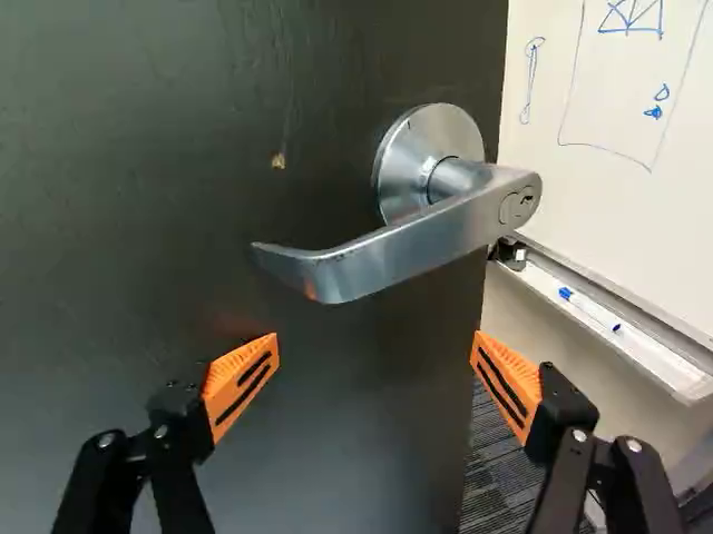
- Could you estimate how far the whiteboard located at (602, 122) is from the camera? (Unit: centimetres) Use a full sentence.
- The whiteboard located at (602, 122) is at a depth of 42.7 centimetres.
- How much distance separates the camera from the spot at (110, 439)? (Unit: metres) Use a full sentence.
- The camera sees the spot at (110, 439) at a depth of 0.099 metres.
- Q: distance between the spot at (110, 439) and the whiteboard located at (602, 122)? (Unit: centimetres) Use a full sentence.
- The estimated distance from the whiteboard located at (602, 122) to the spot at (110, 439) is 66.8 centimetres.
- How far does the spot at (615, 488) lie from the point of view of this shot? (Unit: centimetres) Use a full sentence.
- The camera sees the spot at (615, 488) at a depth of 9.7 centimetres.
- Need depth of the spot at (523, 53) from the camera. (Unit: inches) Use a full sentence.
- Along the camera's viewing axis, the spot at (523, 53) is 21.4 inches out.
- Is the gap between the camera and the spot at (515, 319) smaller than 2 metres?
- Yes
